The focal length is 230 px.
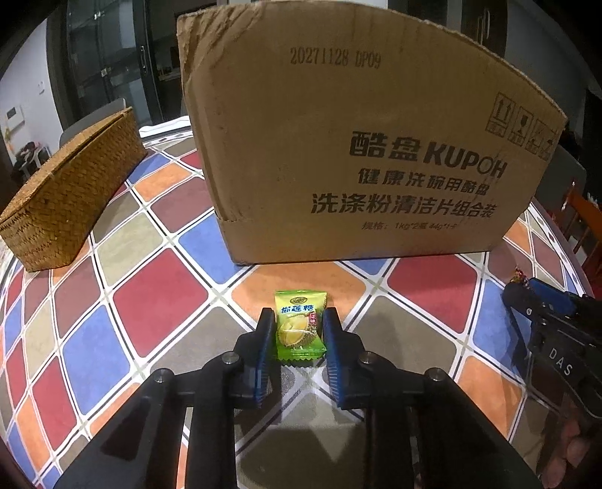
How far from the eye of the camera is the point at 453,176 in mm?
99

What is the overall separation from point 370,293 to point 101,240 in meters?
0.260

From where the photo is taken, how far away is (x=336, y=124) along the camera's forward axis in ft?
0.262

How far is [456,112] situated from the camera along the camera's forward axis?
69 mm

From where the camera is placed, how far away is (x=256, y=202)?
4.35 inches

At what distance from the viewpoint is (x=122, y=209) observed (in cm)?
20.8

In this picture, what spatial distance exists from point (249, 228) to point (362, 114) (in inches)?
3.25

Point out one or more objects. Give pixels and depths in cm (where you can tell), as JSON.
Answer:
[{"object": "green durian candy packet", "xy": [300, 325], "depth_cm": 10.7}, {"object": "woven basket", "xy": [72, 188]}, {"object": "tall cardboard box", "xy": [358, 143], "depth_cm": 8.7}]

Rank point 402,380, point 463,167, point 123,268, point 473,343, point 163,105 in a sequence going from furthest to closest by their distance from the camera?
point 163,105 → point 123,268 → point 473,343 → point 463,167 → point 402,380

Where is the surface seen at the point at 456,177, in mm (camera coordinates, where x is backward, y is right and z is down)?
(-98, 85, -42)

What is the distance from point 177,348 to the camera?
11.8 centimetres

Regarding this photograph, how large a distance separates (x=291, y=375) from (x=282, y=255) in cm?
7.3

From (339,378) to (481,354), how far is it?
11.9 centimetres

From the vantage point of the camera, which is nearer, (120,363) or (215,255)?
(120,363)

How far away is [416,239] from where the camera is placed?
0.142 meters

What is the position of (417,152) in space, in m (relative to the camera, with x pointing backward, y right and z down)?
(-0.089, 0.054, -0.048)

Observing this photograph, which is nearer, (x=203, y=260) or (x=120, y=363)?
(x=120, y=363)

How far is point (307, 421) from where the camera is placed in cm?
9.5
